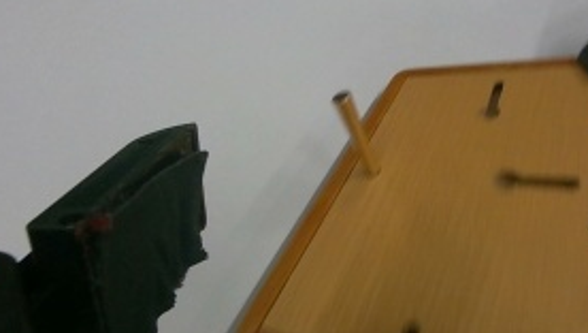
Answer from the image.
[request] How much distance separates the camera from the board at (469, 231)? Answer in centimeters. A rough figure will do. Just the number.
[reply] 17
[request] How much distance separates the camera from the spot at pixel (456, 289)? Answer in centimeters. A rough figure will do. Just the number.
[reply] 15
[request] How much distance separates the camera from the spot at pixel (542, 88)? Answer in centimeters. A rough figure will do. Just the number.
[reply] 20
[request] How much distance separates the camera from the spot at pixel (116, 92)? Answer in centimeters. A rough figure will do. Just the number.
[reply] 26
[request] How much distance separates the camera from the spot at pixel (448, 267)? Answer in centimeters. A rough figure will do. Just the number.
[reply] 16
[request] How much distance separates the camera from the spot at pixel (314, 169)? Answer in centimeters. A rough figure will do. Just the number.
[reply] 23
